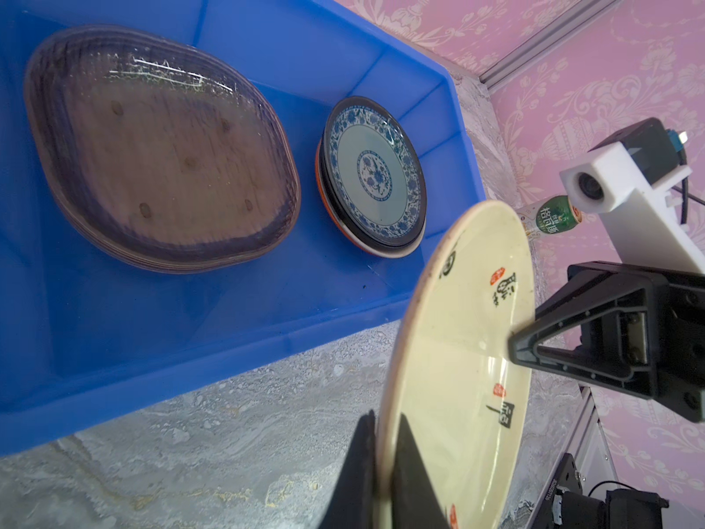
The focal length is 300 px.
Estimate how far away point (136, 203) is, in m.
0.178
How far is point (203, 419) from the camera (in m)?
0.204
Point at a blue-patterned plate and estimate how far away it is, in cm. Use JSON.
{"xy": [376, 182], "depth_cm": 32.7}
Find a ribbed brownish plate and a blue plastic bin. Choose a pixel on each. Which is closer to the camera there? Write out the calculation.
Ribbed brownish plate: pixel (165, 155), depth ≈ 19.7 cm
Blue plastic bin: pixel (92, 337), depth ≈ 17.1 cm
Depths: 17.1 < 19.7
Closer to the camera: blue plastic bin
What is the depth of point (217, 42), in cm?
23.3
